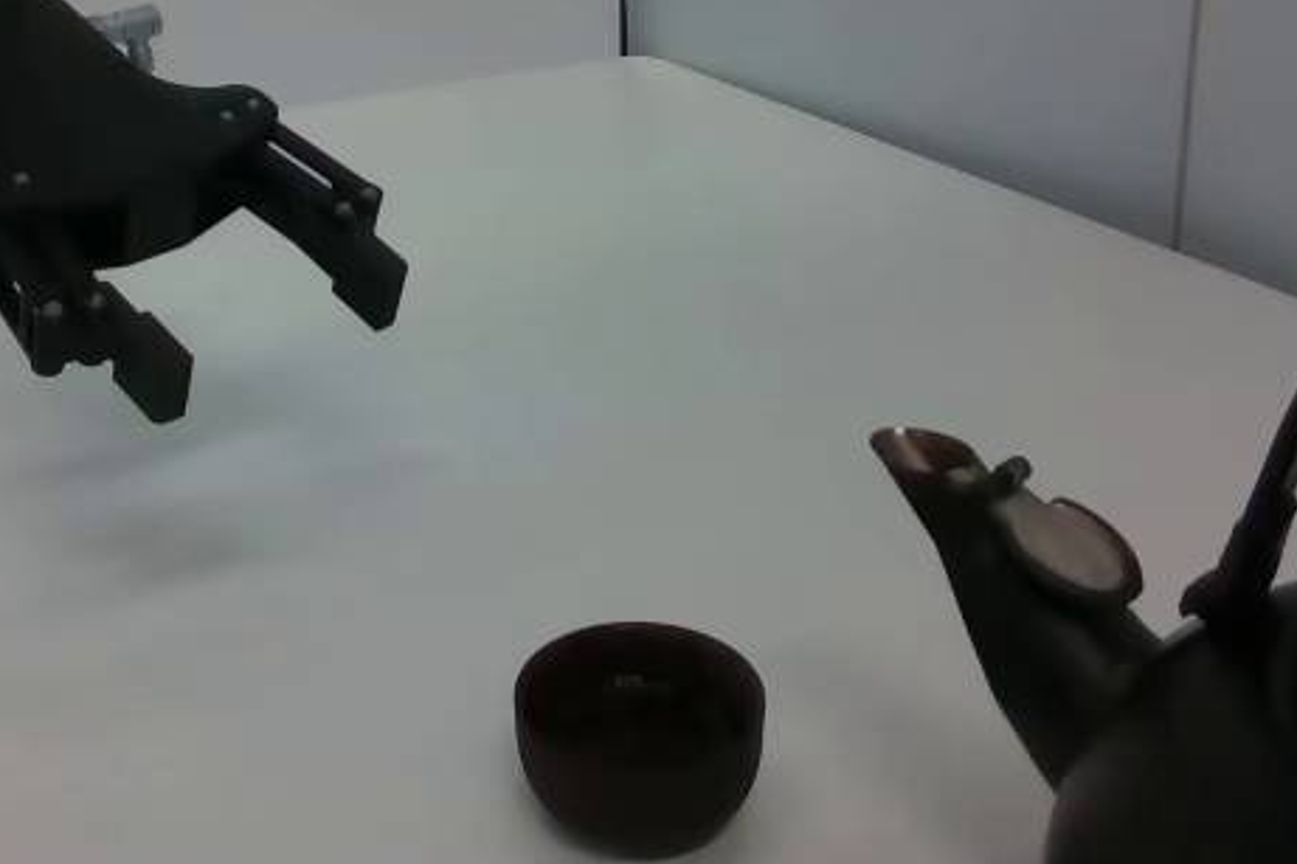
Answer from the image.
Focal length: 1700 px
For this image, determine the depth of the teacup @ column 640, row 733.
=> 0.364 meters
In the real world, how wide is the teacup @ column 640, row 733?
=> 0.048 meters
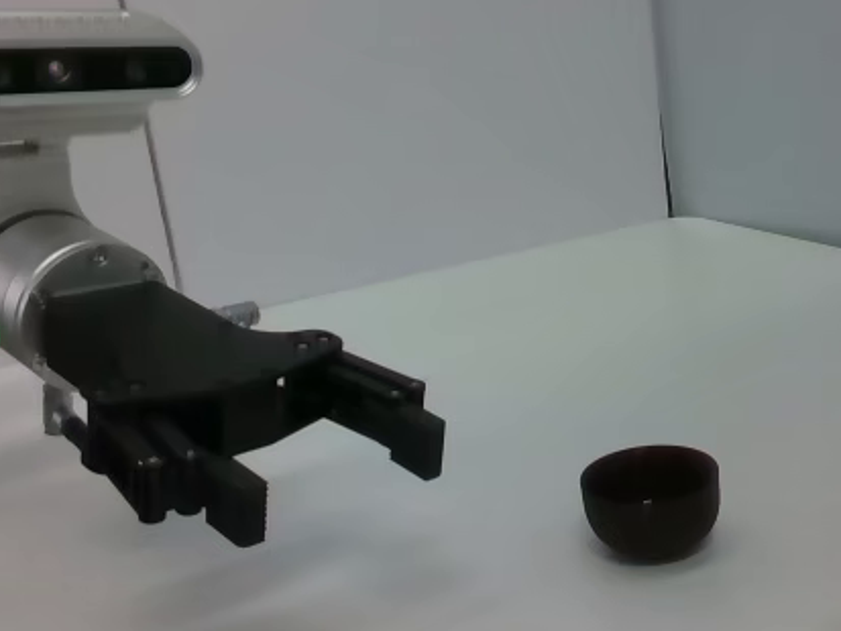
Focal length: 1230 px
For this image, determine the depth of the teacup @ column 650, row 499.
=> 0.472 meters
